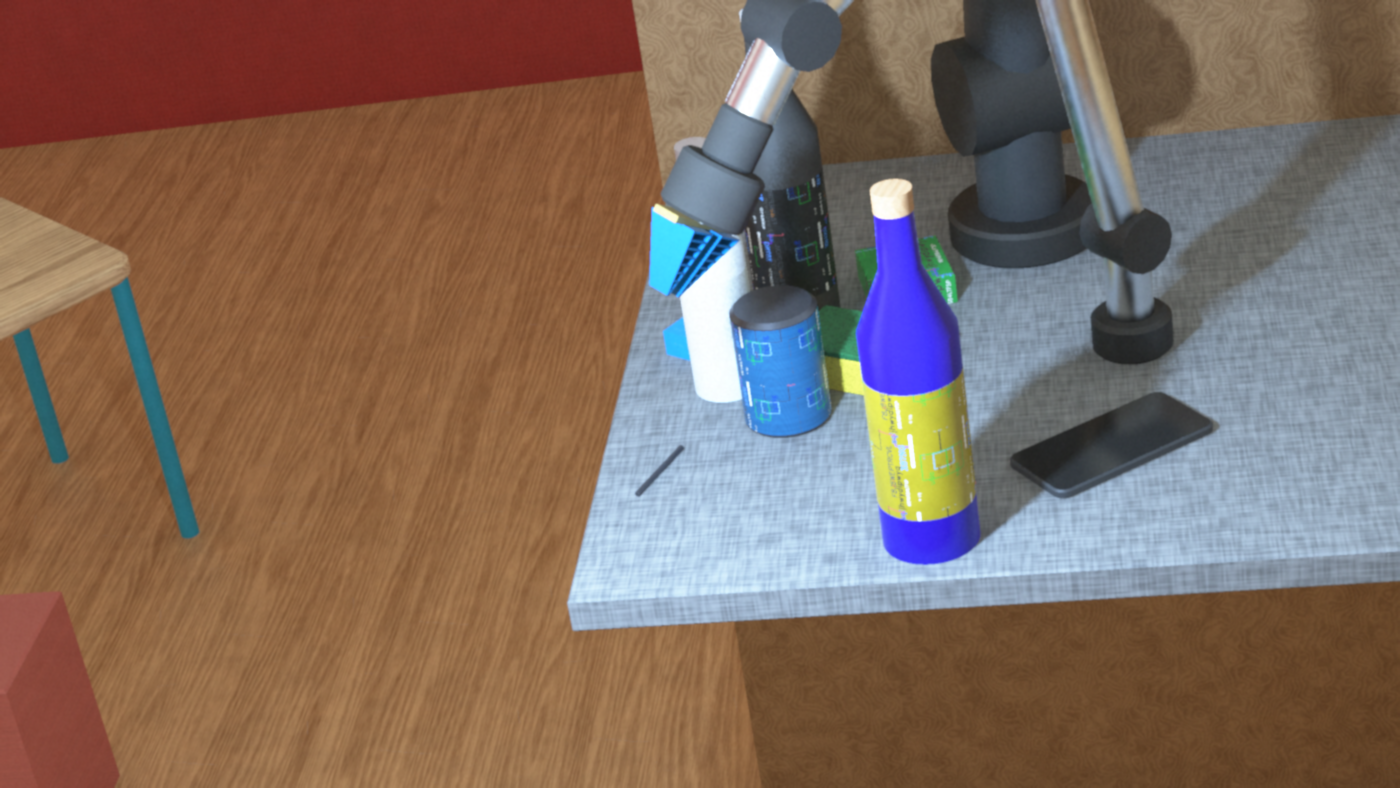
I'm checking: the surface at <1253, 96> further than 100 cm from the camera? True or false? true
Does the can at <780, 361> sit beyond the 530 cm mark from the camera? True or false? false
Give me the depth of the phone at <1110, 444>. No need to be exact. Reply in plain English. The depth is 207 cm.
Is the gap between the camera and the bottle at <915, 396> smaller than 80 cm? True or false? false
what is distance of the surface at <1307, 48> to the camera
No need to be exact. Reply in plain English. It's roughly 251 cm from the lens.
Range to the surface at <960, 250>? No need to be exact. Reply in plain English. Roughly 240 cm from the viewpoint.
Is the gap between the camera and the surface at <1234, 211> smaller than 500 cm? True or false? true
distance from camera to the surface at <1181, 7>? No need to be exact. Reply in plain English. Somewhere near 251 cm.
